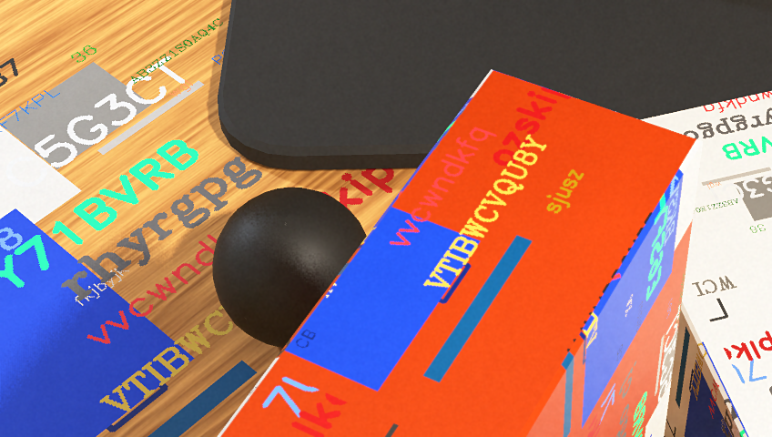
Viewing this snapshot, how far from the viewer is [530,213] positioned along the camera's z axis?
232 mm

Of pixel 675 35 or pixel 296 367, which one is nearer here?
pixel 296 367

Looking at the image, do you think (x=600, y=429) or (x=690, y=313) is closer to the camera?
(x=600, y=429)

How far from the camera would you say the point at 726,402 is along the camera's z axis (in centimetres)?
33.6

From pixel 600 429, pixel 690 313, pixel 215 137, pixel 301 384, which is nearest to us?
pixel 301 384

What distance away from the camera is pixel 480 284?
22.4 cm

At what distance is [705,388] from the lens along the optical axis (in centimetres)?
34.9

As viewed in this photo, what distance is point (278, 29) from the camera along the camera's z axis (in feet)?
1.612

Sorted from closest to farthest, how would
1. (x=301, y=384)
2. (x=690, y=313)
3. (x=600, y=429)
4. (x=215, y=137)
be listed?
(x=301, y=384), (x=600, y=429), (x=690, y=313), (x=215, y=137)

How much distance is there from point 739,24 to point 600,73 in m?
0.049

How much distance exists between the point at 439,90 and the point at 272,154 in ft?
0.179

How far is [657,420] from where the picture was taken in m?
0.291

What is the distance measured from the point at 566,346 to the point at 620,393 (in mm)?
40

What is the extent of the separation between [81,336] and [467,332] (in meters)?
0.230

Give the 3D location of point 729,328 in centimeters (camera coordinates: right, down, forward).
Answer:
(7.8, 2.5, 34.9)

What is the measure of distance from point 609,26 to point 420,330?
28.2 cm

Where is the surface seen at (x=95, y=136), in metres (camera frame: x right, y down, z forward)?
(-0.090, -0.026, 0.479)

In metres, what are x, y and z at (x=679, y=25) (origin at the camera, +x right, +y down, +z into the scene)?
(0.092, -0.060, 0.481)

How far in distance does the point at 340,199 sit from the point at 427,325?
23.7 cm

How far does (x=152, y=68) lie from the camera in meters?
0.498

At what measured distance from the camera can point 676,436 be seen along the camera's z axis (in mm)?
382

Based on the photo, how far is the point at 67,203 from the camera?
460 millimetres

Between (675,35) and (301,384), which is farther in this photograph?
(675,35)
